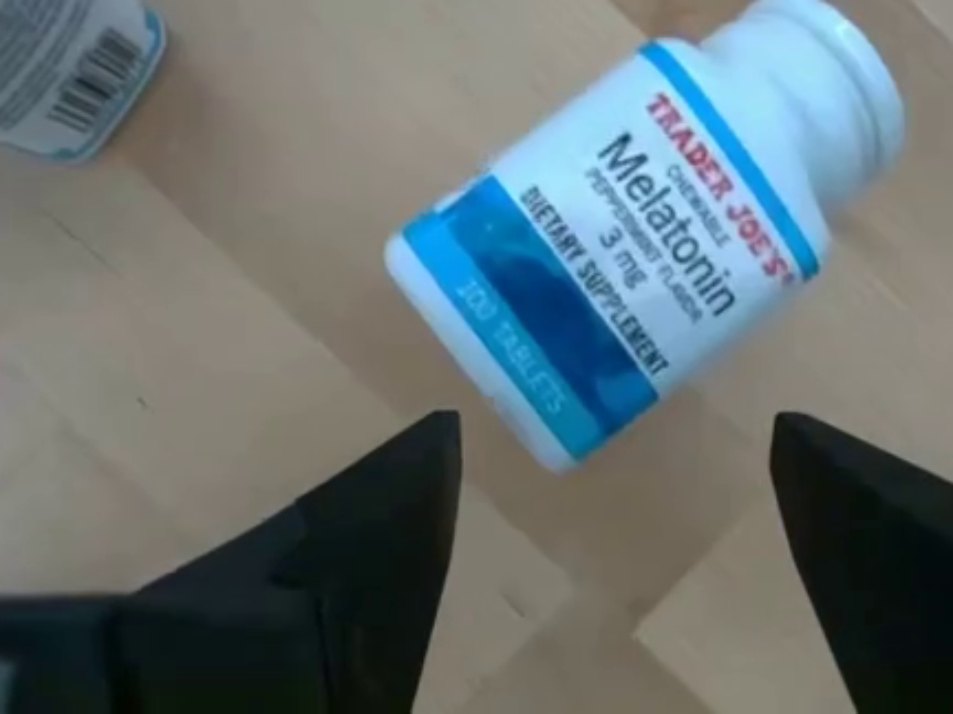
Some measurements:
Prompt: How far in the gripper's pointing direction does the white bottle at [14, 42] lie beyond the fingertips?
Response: 1.5 centimetres.

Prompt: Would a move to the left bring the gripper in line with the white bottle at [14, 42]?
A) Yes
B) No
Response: A

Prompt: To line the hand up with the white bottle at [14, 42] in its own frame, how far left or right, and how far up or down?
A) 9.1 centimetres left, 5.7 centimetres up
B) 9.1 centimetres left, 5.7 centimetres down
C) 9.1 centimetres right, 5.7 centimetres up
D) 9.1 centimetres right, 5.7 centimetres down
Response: A

